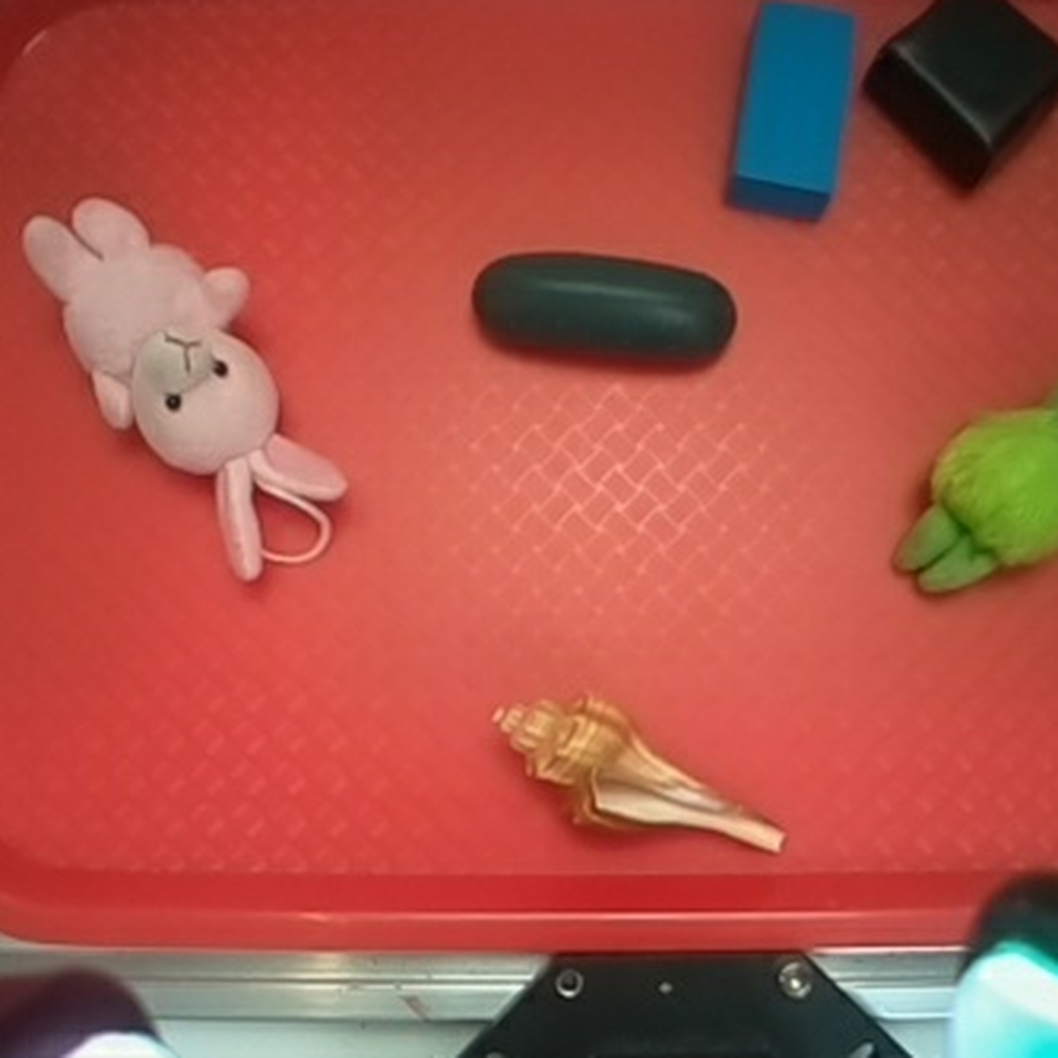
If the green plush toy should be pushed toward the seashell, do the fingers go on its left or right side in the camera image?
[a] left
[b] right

b

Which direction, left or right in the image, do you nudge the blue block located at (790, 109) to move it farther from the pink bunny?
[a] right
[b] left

a

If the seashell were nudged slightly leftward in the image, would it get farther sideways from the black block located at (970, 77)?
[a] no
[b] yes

b

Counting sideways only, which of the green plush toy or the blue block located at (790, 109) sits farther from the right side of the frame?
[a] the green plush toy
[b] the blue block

b

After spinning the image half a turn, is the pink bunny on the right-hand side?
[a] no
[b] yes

b

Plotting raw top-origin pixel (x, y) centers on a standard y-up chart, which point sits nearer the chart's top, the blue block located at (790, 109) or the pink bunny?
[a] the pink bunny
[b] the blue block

a

